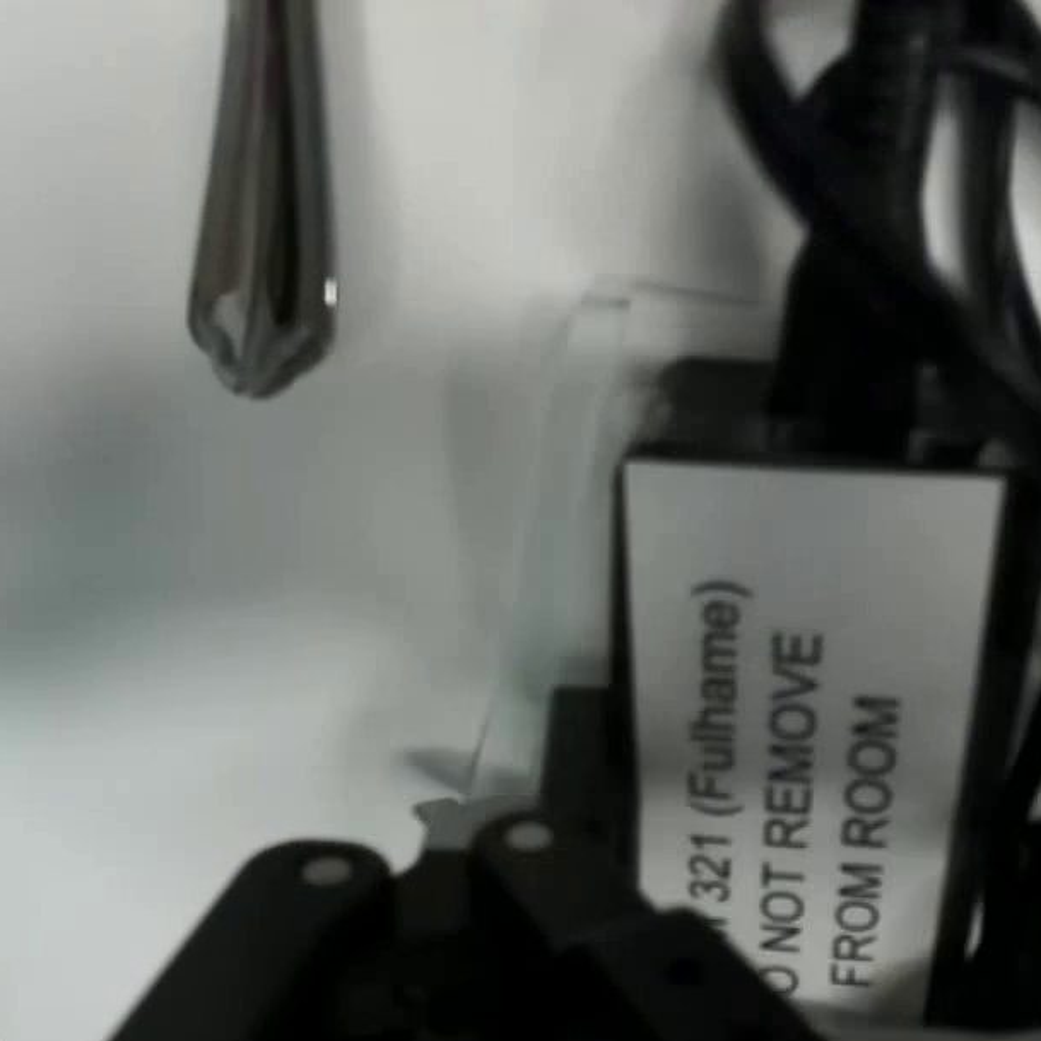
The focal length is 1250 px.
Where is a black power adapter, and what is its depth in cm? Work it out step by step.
Pixel: (817, 600)
Endpoints: (616, 653), (1014, 731)
Size in pixels = √((1014 - 616)² + (731 - 653)²) = 406 px
Actual size ≈ 5.1 cm
Distance from the camera = focal length · actual size / size in pixels = 1250 · 5.1 / 406 = 15.7 cm
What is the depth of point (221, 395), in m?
0.17
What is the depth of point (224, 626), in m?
0.18
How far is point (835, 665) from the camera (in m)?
0.15
